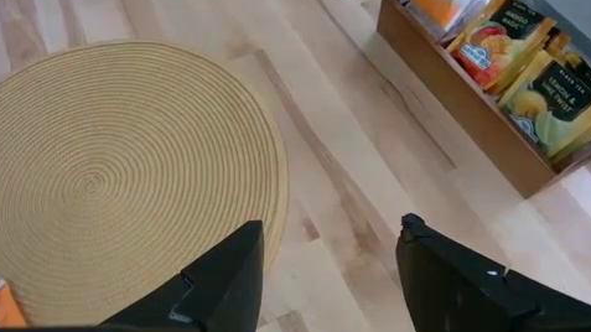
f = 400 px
- Is the spot at pixel (10, 321) or is the spot at pixel (491, 58) the farther one from the camera?
- the spot at pixel (491, 58)
- Guess how far the spot at pixel (187, 122) is from the lens.
- approx. 40.3 cm
- For this image, is the spot at pixel (420, 198) less than 70 cm away from the camera? True or false?
- true
- Give me the range from the camera to the spot at pixel (198, 187).
- approx. 36.7 cm
- Could you estimate how far the spot at pixel (485, 171) is from the camera?
- approx. 36.9 cm
- What's the 3D distance the spot at pixel (485, 171) to the spot at pixel (197, 120)?
- approx. 27.9 cm
- What's the 3D distance the spot at pixel (198, 187) to the spot at pixel (420, 198)?
- approx. 20.0 cm
- Estimate the distance between the camera and the spot at pixel (197, 120).
- approx. 40.3 cm
